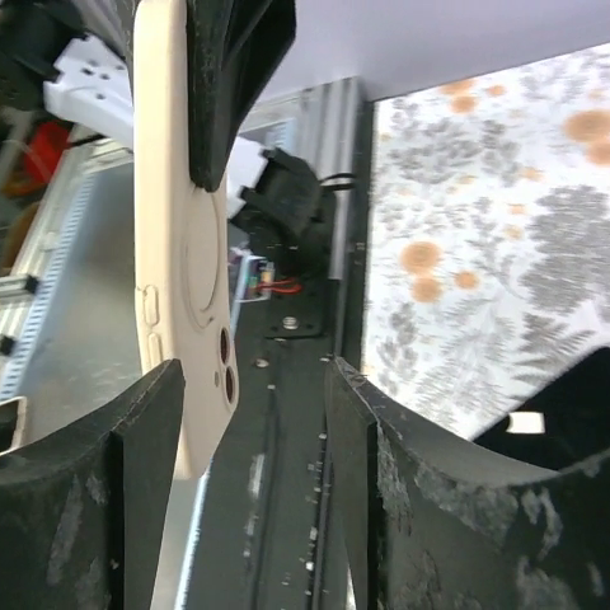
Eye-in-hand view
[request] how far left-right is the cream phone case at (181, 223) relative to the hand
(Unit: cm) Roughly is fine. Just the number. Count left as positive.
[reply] 2
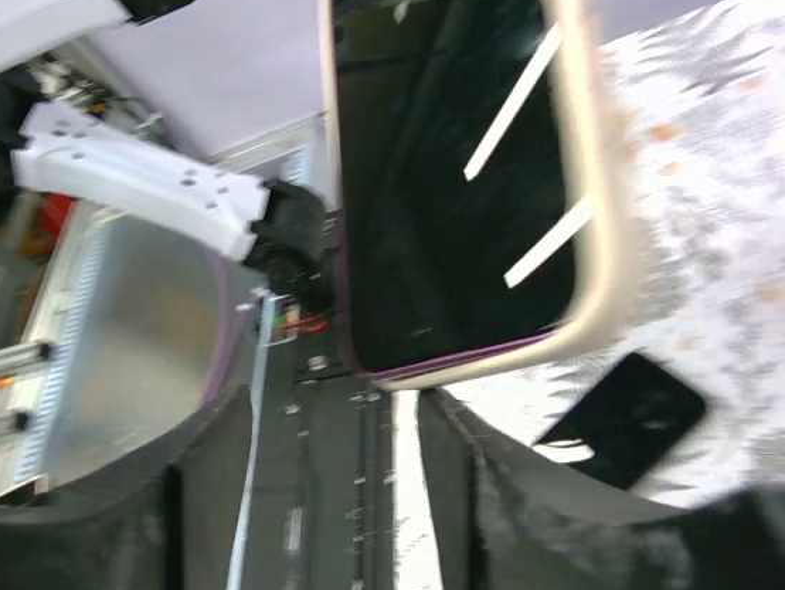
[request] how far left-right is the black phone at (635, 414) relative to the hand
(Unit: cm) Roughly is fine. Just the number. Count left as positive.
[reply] -22
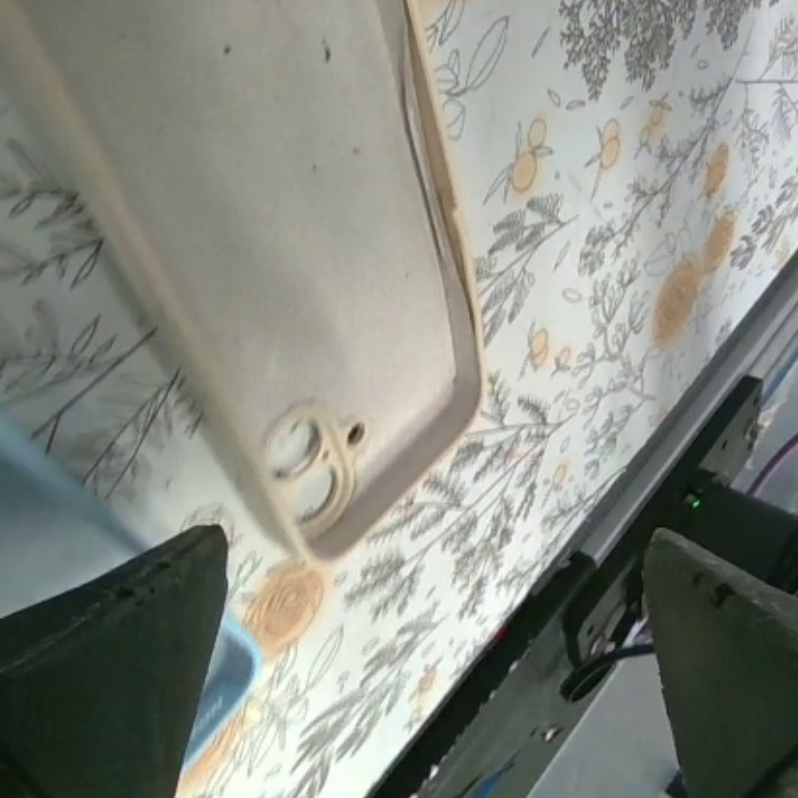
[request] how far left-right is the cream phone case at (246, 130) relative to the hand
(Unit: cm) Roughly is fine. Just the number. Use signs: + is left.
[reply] 4
